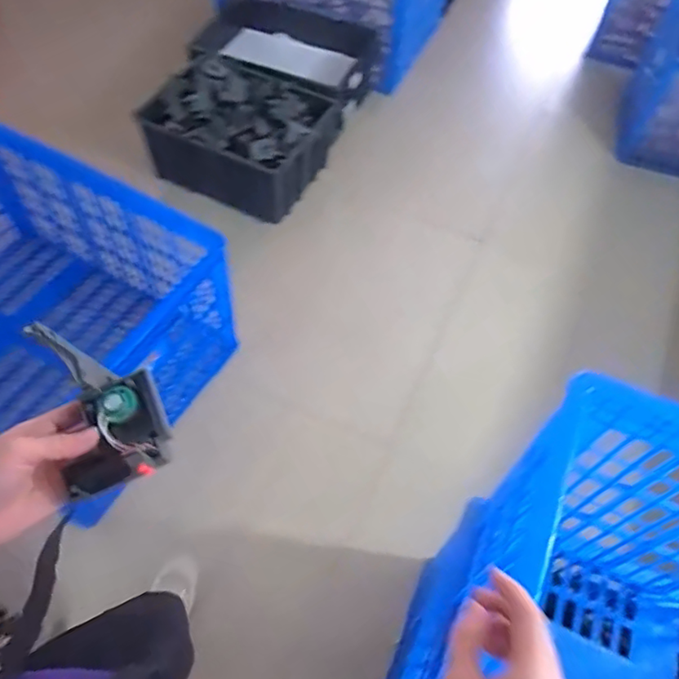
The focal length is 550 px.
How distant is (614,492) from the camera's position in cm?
71.2

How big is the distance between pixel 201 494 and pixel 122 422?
100.2cm

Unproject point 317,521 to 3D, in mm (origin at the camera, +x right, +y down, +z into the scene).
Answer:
(-55, 442, 1349)

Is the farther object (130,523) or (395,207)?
(395,207)

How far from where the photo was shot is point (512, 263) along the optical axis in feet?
6.63

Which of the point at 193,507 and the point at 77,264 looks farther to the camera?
the point at 77,264

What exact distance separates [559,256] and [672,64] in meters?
0.76

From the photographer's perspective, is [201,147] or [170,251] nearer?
[170,251]

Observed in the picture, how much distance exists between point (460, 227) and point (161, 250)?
1139mm

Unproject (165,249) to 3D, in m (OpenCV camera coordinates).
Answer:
(-0.436, -0.226, 1.389)

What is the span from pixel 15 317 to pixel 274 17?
154.9 centimetres

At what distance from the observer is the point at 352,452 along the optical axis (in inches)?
56.83

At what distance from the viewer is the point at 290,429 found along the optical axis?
58.07 inches

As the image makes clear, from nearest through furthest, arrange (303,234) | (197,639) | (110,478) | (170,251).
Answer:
(110,478) → (197,639) → (170,251) → (303,234)

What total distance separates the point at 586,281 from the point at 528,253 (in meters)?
0.23

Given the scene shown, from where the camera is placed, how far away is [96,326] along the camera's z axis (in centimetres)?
164.9

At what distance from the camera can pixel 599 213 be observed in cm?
220.3

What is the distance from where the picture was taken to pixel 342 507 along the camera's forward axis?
1358 millimetres

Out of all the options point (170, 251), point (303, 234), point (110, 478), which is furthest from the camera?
point (303, 234)

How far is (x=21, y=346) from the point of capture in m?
1.62

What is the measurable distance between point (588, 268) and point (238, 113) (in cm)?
138.2

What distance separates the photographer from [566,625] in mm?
828

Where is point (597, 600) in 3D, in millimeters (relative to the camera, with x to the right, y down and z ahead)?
(412, 416, 886)
